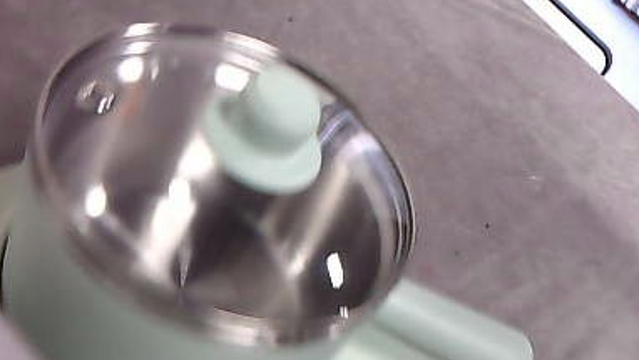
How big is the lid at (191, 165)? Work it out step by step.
Actual size: about 15.2 cm
Endpoints: (56, 73), (382, 295)
Apparent size = sqrt((382 - 56)^2 + (295 - 73)^2) = 394 px
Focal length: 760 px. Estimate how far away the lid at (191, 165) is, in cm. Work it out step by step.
Depth = focal length * actual size / apparent size = 760 * 15.2 / 394 = 29.3 cm
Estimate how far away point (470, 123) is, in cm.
69.8
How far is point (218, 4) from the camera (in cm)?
61.0
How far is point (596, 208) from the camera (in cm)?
71.8
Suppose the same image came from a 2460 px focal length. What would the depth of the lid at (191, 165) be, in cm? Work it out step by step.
Depth = focal length * actual size / apparent size = 2460 * 15.2 / 394 = 94.9 cm
